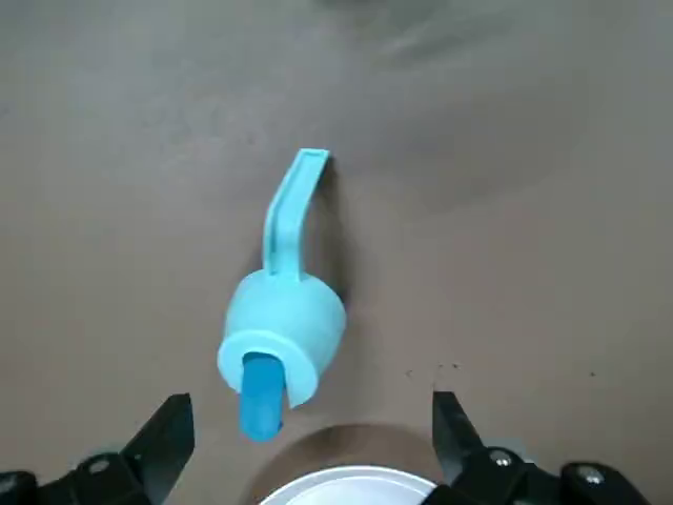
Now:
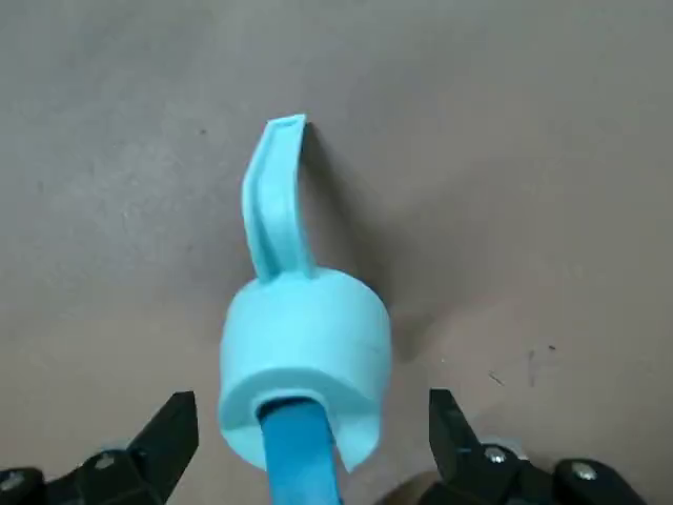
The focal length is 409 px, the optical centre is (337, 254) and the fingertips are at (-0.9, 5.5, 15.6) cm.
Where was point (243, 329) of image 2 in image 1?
[246, 303]
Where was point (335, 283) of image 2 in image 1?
[315, 288]
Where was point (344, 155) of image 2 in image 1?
[351, 185]
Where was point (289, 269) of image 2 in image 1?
[286, 270]
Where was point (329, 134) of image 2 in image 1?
[344, 167]
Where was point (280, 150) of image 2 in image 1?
[304, 176]
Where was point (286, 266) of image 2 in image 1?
[284, 268]
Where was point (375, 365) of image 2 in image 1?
[327, 349]
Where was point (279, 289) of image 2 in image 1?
[276, 282]
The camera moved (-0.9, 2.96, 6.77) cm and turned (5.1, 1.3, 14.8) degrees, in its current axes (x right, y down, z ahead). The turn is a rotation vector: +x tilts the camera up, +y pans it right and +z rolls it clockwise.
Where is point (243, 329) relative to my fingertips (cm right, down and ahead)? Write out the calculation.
Match in image 1: (246, 303)
Lens distortion: small
With the camera's turn undone = (246, 303) rotated by (-5.1, -1.3, -14.8) degrees = (255, 364)
Disparity in y = 364 - 329 = 35 px
Pixels from centre = 364 - 254 = 110 px
Depth = (focal length * move down - pixels from centre * move ahead) / disparity = (409 * 2.96 - 110 * 6.77) / 35 = (1210.64 - 744.7) / 35 = 465.94 / 35 = 13.3 cm
Right of the camera = (x - centre x) * depth / focal length = (243 - 337) * 13.3 / 409 = -3.1 cm
Down from the camera = (y - centre y) * depth / focal length = (329 - 254) * 13.3 / 409 = 2.4 cm
From the fingertips = (right, down, depth) - fingertips = (-3.1, 2.4, 13.3) - (-0.9, 5.5, 15.6) = (-2.2, -3.1, -2.3) cm
If I closed now, would that point be between the fingertips? no
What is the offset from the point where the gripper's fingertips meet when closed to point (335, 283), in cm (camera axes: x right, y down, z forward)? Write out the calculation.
Match in image 1: (315, 288)
Lens distortion: small
With the camera's turn undone = (315, 288) rotated by (-5.1, -1.3, -14.8) degrees = (320, 330)
Disparity in y = 330 - 283 = 47 px
Pixels from centre = 330 - 254 = 76 px
Depth = (focal length * move down - pixels from centre * move ahead) / disparity = (409 * 2.96 - 76 * 6.77) / 47 = (1210.64 - 514.52) / 47 = 696.12 / 47 = 14.8 cm
Right of the camera = (x - centre x) * depth / focal length = (335 - 337) * 14.8 / 409 = -0.1 cm
Down from the camera = (y - centre y) * depth / focal length = (283 - 254) * 14.8 / 409 = 1.0 cm
From the fingertips = (right, down, depth) - fingertips = (-0.1, 1.0, 14.8) - (-0.9, 5.5, 15.6) = (0.8, -4.5, -0.8) cm
If I closed now, would that point be between the fingertips? no
